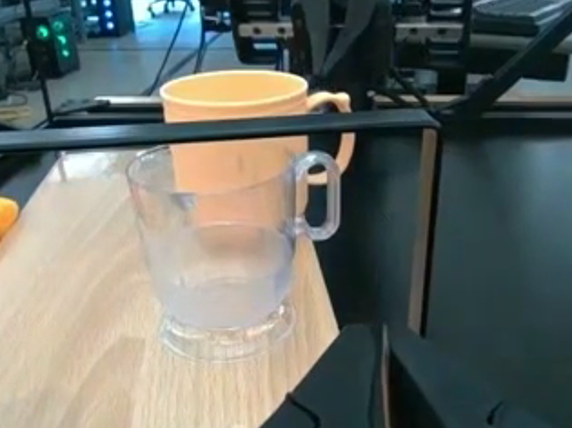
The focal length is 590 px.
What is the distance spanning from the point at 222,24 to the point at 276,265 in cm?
106.3

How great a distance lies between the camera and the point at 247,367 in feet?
0.884

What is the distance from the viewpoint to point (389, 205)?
525 mm

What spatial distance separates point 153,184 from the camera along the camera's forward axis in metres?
0.279

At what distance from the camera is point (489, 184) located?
560 mm

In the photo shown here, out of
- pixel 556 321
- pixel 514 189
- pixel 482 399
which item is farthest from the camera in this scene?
pixel 514 189

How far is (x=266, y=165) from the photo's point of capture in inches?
11.38

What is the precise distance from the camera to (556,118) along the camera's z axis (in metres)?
0.723

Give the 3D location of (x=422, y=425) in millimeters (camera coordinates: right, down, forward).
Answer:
(18, 28, 75)

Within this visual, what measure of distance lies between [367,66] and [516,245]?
0.180 m

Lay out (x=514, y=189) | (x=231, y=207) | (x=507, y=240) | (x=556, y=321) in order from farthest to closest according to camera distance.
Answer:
1. (x=514, y=189)
2. (x=507, y=240)
3. (x=556, y=321)
4. (x=231, y=207)

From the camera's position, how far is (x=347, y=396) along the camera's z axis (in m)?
0.073

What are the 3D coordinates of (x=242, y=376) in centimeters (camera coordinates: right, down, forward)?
(-1.9, 7.4, 26.4)

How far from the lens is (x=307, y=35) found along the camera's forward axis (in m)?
0.425

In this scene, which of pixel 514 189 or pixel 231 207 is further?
pixel 514 189

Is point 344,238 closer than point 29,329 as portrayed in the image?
No

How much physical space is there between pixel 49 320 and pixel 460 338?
9.20 inches

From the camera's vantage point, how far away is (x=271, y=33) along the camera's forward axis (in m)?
0.476

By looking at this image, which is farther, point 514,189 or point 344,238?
point 514,189

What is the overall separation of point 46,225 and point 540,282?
13.69 inches

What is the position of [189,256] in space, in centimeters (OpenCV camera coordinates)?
(-4.1, 1.9, 25.9)

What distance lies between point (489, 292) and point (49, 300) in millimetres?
276
